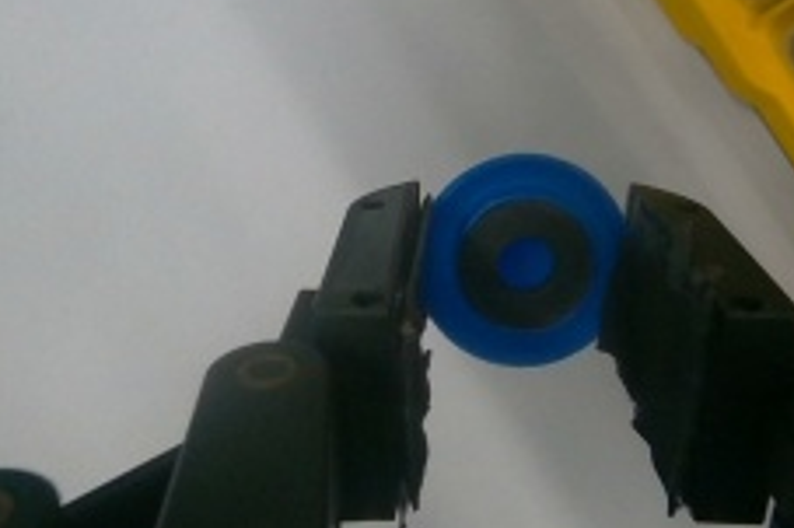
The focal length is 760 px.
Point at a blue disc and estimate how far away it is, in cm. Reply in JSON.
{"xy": [526, 218], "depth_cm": 8.5}
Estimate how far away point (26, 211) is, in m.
0.240
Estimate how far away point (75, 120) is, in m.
0.243
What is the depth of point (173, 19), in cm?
24.7
